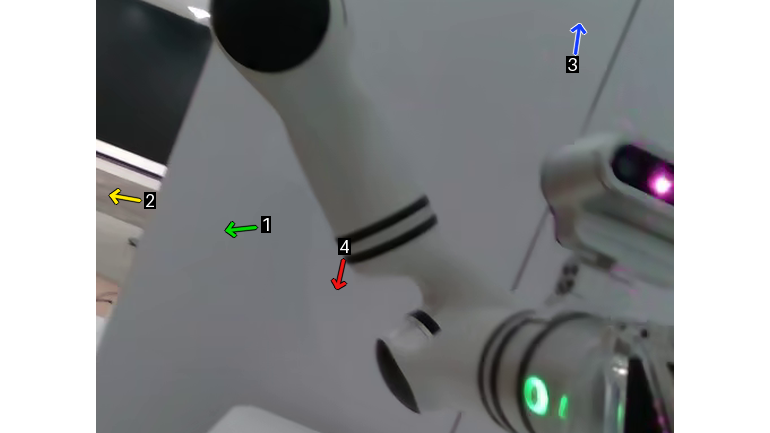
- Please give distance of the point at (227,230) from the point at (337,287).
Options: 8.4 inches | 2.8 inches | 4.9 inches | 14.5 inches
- 4.9 inches
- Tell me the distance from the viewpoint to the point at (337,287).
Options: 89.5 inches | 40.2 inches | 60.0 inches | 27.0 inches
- 27.0 inches
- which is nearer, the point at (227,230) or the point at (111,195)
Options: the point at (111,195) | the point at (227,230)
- the point at (227,230)
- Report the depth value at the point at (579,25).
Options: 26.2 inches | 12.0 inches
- 26.2 inches
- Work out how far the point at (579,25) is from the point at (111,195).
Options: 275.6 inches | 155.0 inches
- 155.0 inches
